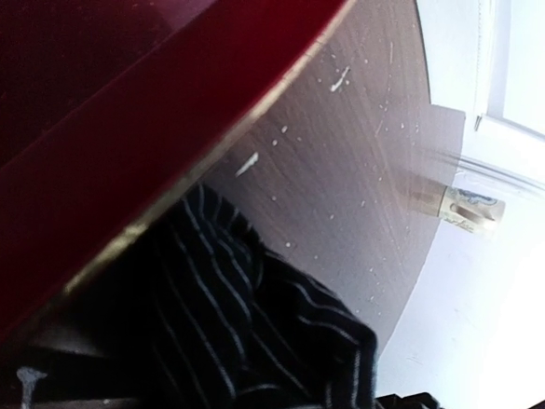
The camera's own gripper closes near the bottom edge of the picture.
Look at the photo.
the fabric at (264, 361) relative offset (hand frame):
right: 1 mm; up: 35 mm; back: 17 mm
